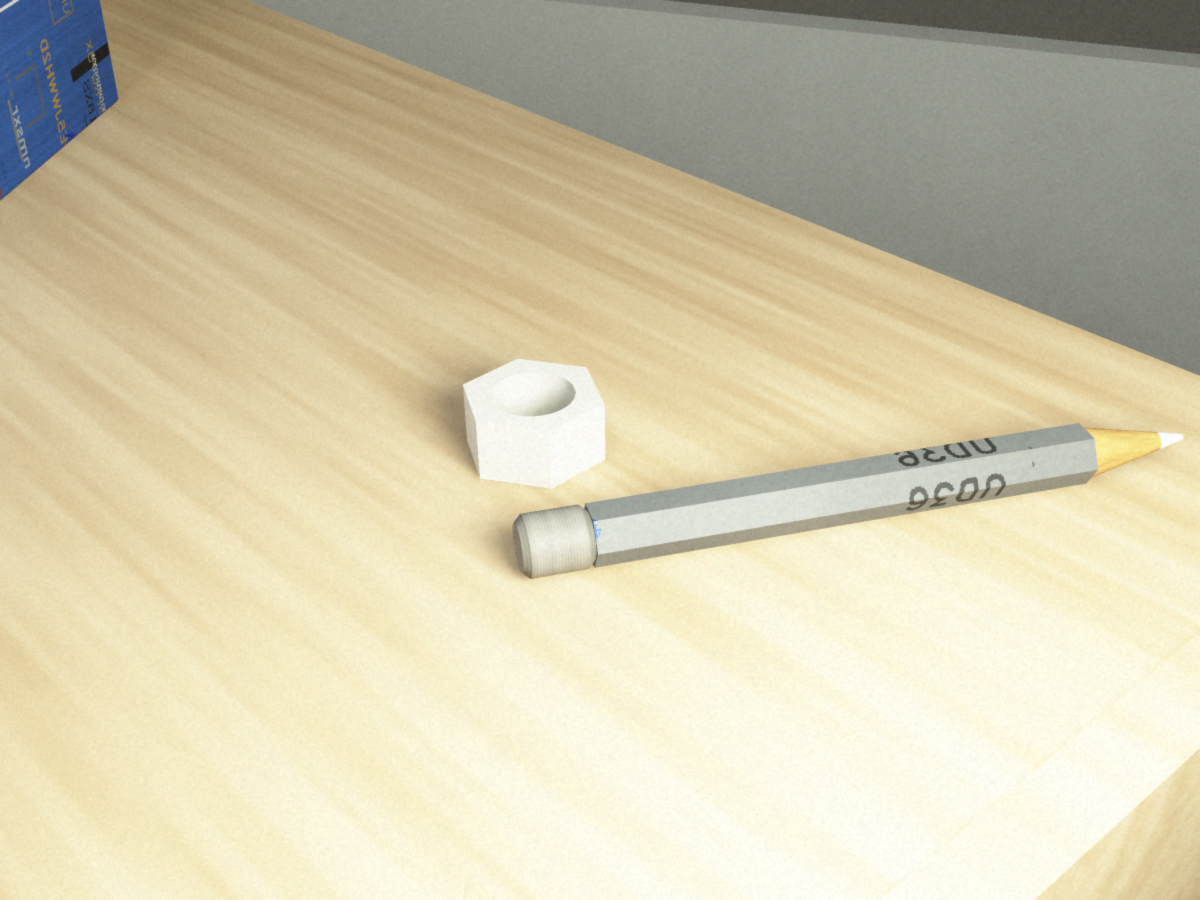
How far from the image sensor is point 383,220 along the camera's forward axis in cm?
31.3

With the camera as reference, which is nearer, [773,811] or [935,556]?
[773,811]

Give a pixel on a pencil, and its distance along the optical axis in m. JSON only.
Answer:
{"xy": [820, 497], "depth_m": 0.216}

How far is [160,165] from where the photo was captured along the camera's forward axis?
33.9 centimetres

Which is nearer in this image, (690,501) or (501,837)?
(501,837)

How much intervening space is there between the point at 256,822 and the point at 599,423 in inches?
3.25

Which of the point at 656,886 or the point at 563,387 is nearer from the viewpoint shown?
the point at 656,886

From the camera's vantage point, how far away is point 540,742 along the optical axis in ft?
0.612

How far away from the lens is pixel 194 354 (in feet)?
0.879

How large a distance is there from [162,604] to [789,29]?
2.136 ft

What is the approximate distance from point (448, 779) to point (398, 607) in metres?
0.033

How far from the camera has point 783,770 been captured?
0.596 ft

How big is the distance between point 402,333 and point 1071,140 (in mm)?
582

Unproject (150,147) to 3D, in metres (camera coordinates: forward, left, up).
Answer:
(0.348, 0.100, 0.067)

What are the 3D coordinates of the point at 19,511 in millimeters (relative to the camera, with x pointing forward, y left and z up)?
(229, 85, -9)

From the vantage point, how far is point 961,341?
26.7cm

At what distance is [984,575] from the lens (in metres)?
0.212

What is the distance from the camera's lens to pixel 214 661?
0.200m
